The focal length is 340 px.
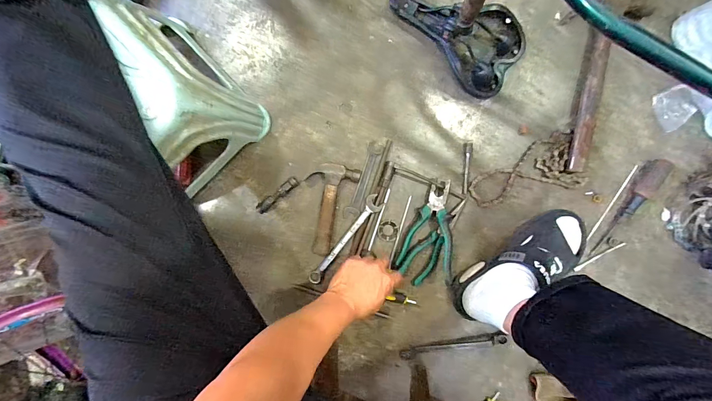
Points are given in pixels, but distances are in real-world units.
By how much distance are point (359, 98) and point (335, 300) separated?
1.234 ft

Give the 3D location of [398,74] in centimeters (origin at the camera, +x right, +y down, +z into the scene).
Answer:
(8.1, -23.8, 63.1)

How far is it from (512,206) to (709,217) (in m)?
0.359

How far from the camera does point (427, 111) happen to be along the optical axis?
2.096ft

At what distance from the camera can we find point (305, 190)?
66.0 cm

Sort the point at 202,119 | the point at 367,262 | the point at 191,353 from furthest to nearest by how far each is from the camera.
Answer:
the point at 367,262
the point at 202,119
the point at 191,353

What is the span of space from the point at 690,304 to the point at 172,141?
97.7 centimetres

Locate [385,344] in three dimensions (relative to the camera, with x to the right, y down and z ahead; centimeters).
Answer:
(6.0, 29.3, 68.1)

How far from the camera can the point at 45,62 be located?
37.9 cm

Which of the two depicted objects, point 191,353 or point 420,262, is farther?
point 420,262

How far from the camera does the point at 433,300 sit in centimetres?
66.8

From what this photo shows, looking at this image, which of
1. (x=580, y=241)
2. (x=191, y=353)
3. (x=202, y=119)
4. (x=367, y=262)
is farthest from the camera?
(x=580, y=241)

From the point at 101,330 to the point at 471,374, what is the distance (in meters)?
0.647

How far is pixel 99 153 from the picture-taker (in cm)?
36.8

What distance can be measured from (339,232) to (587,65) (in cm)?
54.5

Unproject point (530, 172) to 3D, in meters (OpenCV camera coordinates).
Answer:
(0.329, -0.052, 0.634)

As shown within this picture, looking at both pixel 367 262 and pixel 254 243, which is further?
pixel 254 243

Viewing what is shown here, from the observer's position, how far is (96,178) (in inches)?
13.71

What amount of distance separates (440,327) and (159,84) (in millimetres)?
627

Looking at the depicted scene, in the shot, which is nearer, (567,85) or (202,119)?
(202,119)

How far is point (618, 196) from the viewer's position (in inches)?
25.11

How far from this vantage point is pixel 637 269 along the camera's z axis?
0.658 meters

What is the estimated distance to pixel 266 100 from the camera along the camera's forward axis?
638 mm
